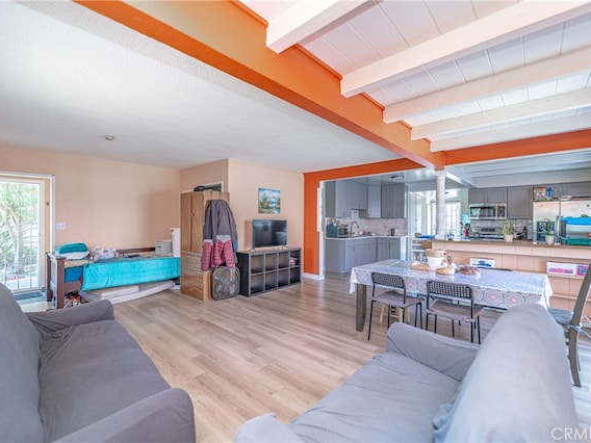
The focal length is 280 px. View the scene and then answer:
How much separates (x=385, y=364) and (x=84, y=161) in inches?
226

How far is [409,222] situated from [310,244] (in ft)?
10.7

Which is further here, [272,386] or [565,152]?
[565,152]

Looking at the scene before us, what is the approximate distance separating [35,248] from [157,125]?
3.39 metres

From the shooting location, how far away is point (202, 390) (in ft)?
6.88

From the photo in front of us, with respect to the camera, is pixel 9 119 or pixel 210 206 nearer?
pixel 9 119

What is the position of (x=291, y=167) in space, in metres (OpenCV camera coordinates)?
(-0.09, -1.15, 5.91)

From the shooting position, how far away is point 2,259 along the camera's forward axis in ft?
14.0

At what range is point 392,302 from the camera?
2.96 metres

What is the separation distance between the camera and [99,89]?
2.37m

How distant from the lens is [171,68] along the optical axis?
81.6 inches

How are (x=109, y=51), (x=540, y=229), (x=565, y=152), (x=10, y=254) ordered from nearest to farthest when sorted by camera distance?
(x=109, y=51) < (x=565, y=152) < (x=10, y=254) < (x=540, y=229)

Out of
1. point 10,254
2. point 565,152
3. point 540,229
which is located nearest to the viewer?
point 565,152

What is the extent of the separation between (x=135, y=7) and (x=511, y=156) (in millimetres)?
4552

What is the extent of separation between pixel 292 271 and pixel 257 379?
351 centimetres

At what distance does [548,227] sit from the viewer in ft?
18.2

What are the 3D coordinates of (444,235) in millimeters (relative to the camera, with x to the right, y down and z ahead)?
(2448, 231, 4606)

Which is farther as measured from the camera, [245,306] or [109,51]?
[245,306]

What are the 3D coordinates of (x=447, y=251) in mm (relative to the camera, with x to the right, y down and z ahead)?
(2355, 459, 4341)

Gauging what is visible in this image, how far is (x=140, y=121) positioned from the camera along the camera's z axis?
3132 mm

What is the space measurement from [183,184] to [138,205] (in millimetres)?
1013

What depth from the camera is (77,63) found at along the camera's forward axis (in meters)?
1.99

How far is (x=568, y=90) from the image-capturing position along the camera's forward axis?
2.64 m
